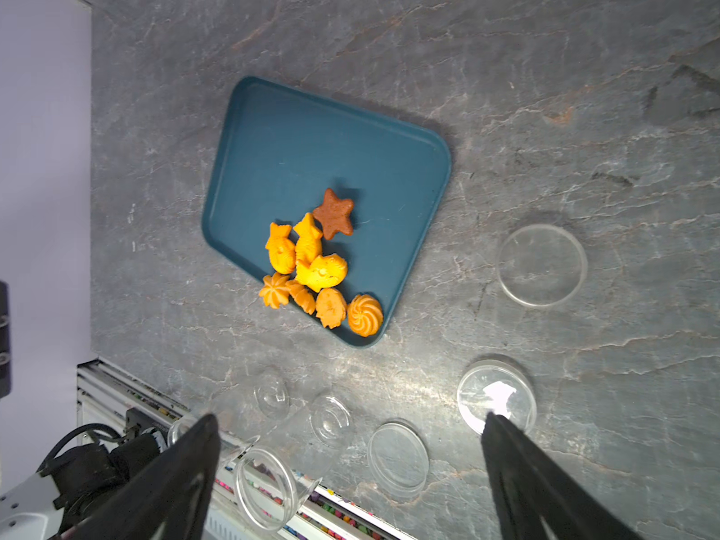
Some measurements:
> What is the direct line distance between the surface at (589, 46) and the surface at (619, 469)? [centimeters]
31.2 centimeters
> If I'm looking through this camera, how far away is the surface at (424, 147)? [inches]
11.6 inches
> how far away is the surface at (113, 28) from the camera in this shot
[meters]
0.524 meters
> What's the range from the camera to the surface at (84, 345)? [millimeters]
633 millimeters
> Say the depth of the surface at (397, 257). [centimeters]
31.4 centimeters
